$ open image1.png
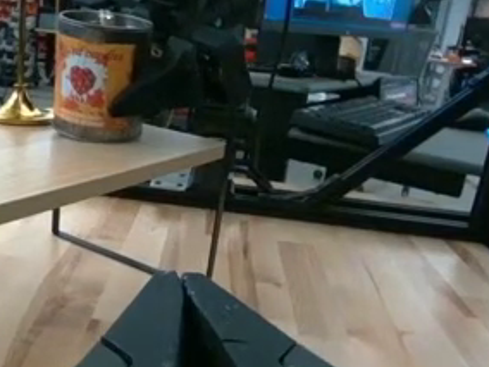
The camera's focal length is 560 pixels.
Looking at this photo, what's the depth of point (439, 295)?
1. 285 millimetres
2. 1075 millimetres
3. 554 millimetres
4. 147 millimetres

3

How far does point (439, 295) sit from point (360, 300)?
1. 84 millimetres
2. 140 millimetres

1

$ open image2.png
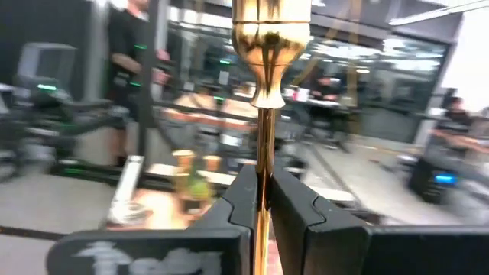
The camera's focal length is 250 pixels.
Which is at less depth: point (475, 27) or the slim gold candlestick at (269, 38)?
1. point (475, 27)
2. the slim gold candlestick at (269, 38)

2

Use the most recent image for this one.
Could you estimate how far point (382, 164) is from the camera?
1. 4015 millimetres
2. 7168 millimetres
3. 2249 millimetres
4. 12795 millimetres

1

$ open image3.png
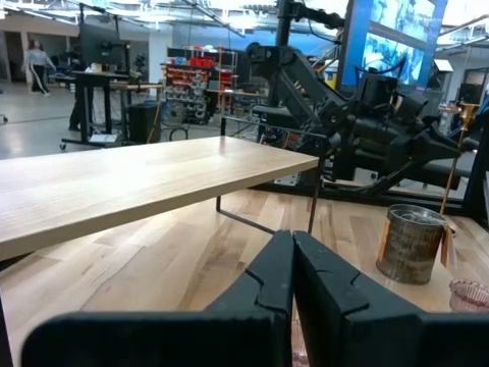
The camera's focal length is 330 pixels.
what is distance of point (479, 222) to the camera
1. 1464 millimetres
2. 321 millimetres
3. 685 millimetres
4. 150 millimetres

3

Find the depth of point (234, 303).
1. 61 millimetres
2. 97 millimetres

1

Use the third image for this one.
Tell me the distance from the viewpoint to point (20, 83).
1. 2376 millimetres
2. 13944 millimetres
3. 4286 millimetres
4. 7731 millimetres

3

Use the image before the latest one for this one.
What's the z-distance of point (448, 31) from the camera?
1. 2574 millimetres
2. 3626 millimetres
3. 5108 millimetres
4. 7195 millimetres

2

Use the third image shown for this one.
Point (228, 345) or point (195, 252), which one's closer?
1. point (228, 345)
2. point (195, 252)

1

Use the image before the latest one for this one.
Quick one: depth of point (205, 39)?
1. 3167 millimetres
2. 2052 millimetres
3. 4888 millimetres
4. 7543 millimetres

1

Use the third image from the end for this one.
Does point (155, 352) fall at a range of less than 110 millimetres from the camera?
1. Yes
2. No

1

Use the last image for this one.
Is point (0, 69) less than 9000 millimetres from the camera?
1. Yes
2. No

1

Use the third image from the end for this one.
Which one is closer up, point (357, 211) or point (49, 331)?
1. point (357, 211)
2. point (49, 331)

2

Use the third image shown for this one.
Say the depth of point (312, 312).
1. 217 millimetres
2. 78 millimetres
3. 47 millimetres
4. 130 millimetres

2

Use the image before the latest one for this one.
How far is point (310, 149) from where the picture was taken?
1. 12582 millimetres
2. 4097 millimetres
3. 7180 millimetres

2

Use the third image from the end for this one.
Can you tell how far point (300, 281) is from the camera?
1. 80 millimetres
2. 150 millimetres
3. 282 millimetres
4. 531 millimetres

4

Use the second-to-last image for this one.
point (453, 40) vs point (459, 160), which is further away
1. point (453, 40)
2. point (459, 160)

1

